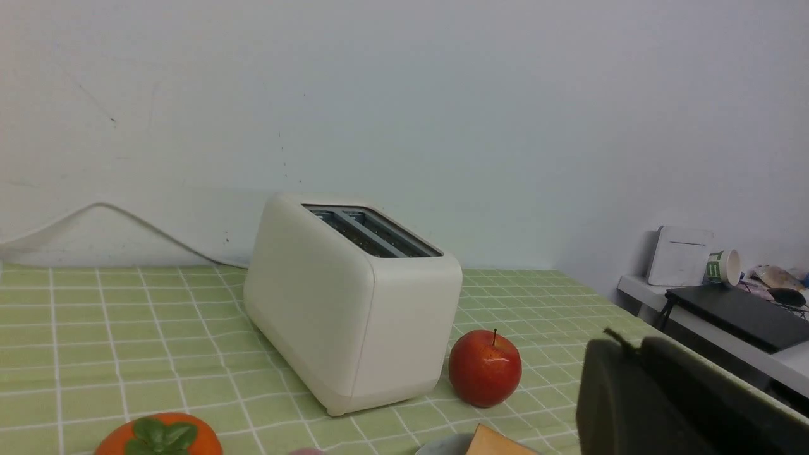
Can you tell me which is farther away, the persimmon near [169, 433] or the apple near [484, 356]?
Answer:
apple
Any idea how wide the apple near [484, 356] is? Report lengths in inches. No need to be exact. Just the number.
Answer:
3
